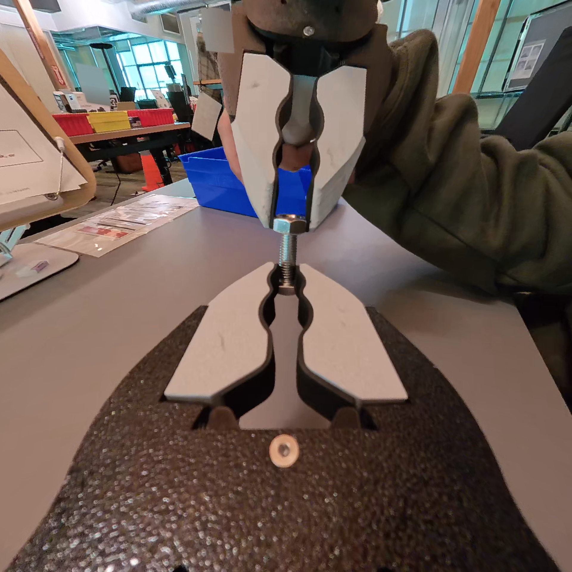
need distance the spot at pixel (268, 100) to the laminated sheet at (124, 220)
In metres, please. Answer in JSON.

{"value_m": 0.499}

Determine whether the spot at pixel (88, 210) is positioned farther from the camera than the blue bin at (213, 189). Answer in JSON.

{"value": true}

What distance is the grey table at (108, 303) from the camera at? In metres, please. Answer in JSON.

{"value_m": 0.283}

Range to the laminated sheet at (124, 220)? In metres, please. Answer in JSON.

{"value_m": 0.499}

